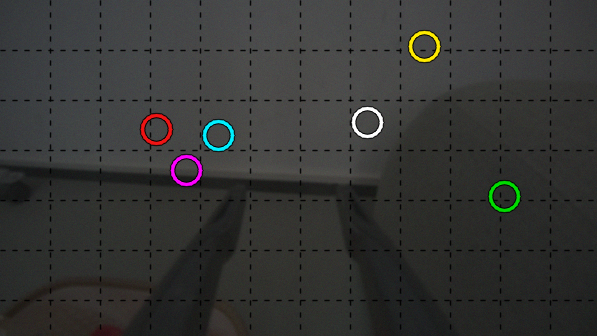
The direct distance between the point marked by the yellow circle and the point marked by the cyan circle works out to 408 millimeters.
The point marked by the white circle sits 430 millimeters from the camera.
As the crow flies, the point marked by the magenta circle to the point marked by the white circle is 424 millimeters.
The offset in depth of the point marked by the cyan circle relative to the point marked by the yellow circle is 140 millimeters.
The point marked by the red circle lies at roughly 491 millimeters from the camera.
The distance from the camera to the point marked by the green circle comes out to 155 millimeters.
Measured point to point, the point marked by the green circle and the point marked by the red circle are 583 millimeters apart.
